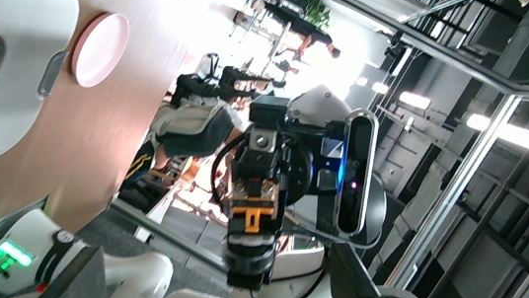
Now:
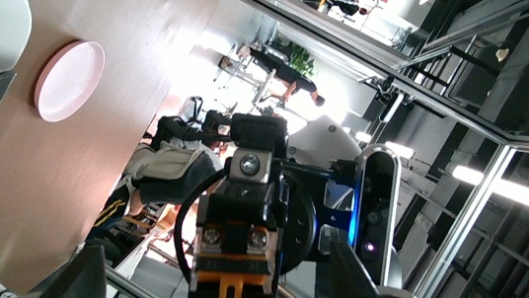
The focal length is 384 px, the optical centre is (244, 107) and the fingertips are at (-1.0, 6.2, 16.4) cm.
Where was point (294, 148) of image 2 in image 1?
[298, 111]
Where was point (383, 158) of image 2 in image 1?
[363, 121]
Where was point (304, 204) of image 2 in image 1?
[303, 157]
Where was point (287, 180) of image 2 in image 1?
[290, 141]
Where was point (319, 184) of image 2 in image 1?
[315, 140]
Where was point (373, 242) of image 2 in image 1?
[356, 182]
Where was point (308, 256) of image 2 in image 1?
[308, 191]
